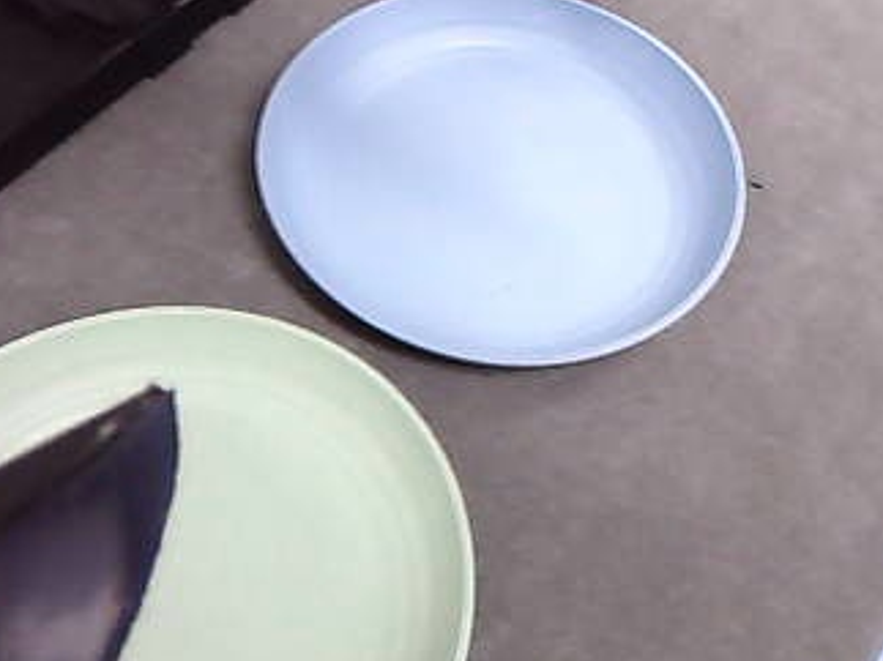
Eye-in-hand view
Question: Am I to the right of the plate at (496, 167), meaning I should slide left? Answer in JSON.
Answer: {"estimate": true}

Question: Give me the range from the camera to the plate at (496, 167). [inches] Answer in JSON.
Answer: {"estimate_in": 21}

